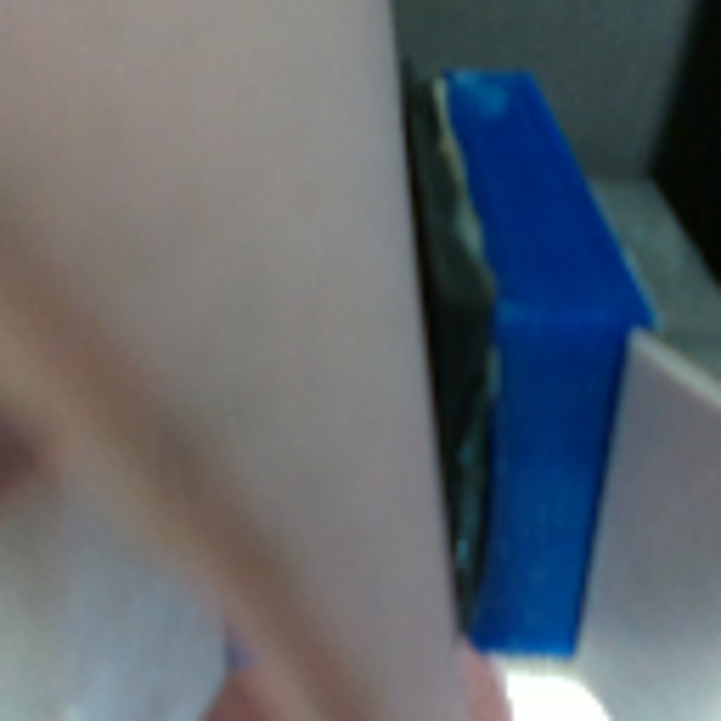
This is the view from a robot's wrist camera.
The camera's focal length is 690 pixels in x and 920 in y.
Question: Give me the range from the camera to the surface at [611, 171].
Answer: About 56.5 cm

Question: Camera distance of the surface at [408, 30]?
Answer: About 52.8 cm

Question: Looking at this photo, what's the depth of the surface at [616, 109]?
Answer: About 55.1 cm

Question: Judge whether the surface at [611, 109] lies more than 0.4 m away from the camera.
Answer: Yep

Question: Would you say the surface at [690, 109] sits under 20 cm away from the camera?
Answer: Nope

